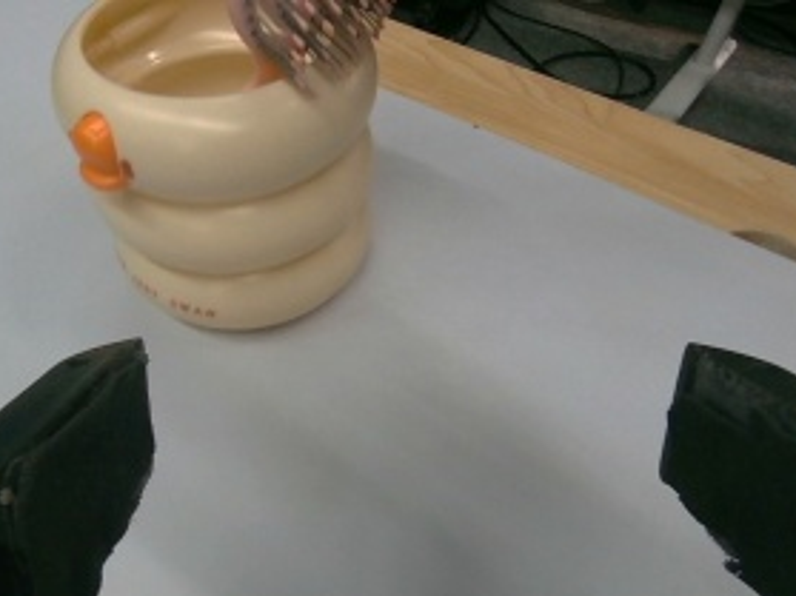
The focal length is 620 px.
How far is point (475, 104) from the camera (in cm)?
36.1
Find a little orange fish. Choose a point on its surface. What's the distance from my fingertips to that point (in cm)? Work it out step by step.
Where the fingertips would meet: at (393, 377), depth: about 11.2 cm
Little orange fish: at (98, 149), depth: about 17.1 cm
Ahead = object depth - fingertip depth = 17.1 - 11.2 = 5.9 cm
Right of the fingertips: about -7.7 cm
Down from the fingertips: about -5.9 cm
Straight-line distance = sqrt(ahead^2 + right^2 + down^2) = sqrt(5.9^2 + (-7.7)^2 + (-5.9)^2) = 11.4 cm
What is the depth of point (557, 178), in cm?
29.5
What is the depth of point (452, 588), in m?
0.187
